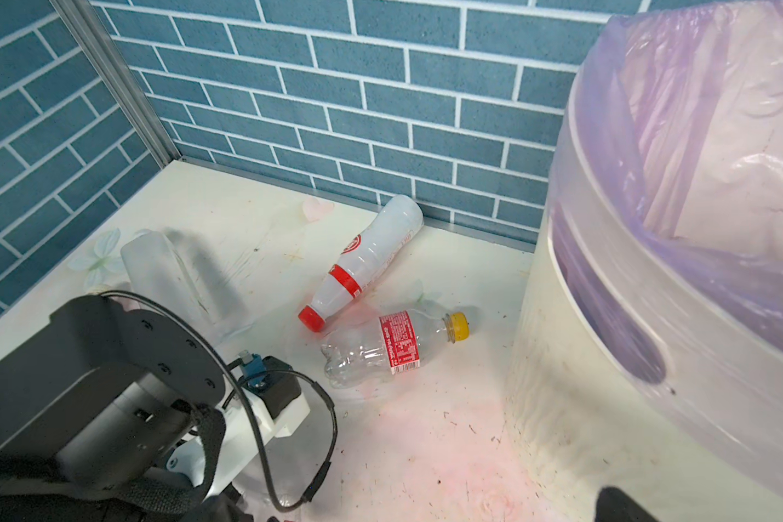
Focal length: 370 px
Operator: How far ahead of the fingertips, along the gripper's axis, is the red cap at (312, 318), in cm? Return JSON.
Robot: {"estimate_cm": 33.3}
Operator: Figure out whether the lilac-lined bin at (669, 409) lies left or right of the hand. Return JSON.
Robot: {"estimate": "right"}
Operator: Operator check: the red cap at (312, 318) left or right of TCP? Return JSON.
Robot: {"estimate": "left"}
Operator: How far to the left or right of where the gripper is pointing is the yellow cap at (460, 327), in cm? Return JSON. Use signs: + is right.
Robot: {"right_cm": 6.2}
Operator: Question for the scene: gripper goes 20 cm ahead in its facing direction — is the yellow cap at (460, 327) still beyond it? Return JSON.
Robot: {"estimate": true}
